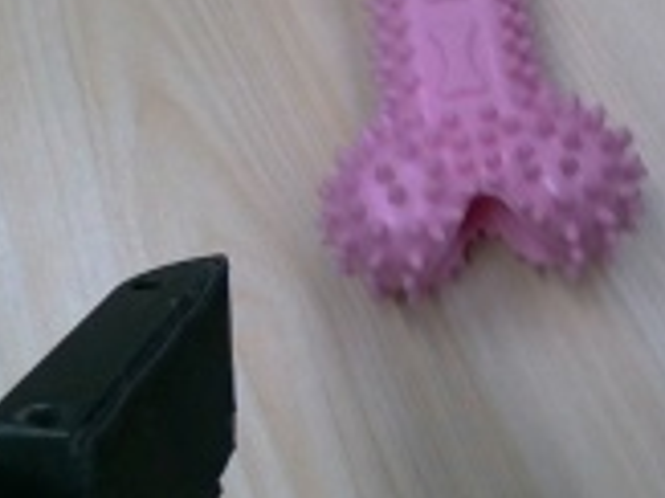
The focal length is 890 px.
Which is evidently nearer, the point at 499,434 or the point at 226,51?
the point at 499,434

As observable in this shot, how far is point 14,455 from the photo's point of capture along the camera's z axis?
6.8 centimetres

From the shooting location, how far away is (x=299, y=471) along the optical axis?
166mm

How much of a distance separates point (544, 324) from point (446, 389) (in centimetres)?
2.3

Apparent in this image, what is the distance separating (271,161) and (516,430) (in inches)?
2.95

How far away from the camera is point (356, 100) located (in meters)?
0.191

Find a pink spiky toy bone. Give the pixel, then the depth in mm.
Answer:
(458, 30), 161 mm

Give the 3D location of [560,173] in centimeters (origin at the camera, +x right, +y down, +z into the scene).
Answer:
(3.9, -1.3, 14.8)

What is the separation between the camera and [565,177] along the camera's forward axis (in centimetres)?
14.7

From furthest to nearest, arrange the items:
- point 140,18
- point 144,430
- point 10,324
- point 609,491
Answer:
1. point 140,18
2. point 10,324
3. point 609,491
4. point 144,430

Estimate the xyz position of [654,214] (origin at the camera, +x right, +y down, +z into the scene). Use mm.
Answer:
(65, -7, 172)

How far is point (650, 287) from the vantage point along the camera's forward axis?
16.7cm

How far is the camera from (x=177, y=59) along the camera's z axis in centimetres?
20.1

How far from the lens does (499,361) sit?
16.7 centimetres

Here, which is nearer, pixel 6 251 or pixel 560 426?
pixel 560 426

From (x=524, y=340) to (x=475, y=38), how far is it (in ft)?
0.189

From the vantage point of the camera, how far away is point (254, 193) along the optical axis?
0.187 metres

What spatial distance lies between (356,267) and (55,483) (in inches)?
3.71
